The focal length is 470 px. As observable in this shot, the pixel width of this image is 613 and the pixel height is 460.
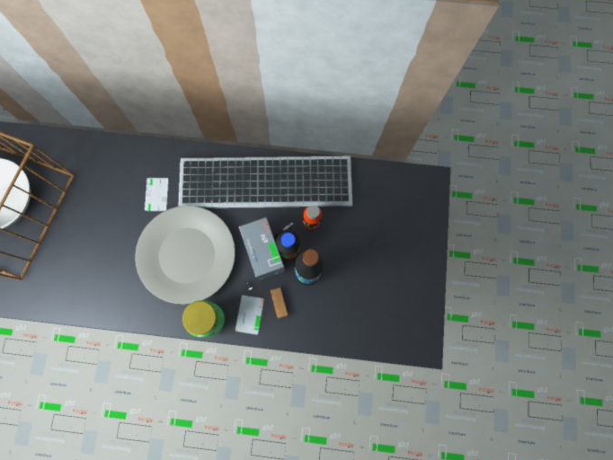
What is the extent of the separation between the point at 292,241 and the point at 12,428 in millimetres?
1337

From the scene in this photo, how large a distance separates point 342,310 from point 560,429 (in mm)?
1079

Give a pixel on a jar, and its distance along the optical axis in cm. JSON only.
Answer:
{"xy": [203, 318], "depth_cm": 99.9}

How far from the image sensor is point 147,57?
133.3cm

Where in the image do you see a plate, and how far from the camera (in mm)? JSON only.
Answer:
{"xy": [184, 254], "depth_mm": 1131}

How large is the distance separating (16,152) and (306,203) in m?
0.751

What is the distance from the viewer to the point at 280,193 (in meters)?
1.162

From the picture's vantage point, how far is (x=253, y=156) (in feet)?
3.931

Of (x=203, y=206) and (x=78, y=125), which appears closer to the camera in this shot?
(x=203, y=206)

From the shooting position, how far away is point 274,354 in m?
1.676

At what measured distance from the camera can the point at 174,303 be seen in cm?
108.4

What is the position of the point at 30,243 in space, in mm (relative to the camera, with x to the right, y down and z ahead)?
(-689, 32, 1134)

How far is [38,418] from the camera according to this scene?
1.607m

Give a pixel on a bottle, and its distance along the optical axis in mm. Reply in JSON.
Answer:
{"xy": [308, 267], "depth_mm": 939}

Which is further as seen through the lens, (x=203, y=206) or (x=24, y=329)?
(x=24, y=329)

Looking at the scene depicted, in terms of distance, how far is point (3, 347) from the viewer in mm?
1659

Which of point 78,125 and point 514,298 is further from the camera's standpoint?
point 78,125

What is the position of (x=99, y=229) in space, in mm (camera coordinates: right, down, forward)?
(-519, -1, 1145)

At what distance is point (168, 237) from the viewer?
114.0cm

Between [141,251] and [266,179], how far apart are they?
35.3 cm
